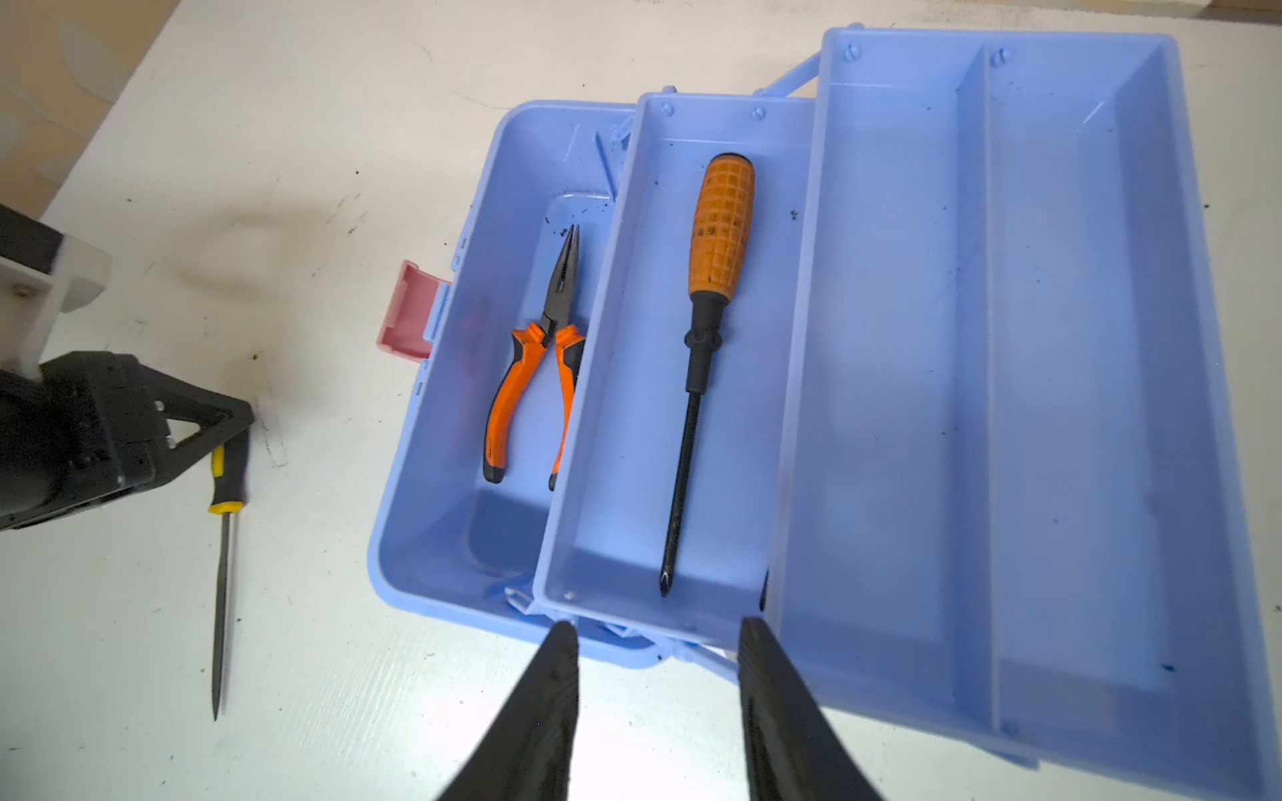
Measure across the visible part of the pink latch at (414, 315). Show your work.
Physical size ≈ 4.6 cm
Edge pixels: (401, 355), (428, 274)
Size in the image = √((428 - 401)² + (355 - 274)²) = 85 px
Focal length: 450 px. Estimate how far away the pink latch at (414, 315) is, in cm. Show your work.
Distance from the camera = focal length · physical size / size in the image = 450 · 4.6 / 85 = 24.4 cm
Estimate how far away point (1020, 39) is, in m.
0.17
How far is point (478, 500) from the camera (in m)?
0.28
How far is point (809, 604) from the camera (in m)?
0.15
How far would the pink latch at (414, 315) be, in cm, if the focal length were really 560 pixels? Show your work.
Distance from the camera = focal length · physical size / size in the image = 560 · 4.6 / 85 = 30.3 cm
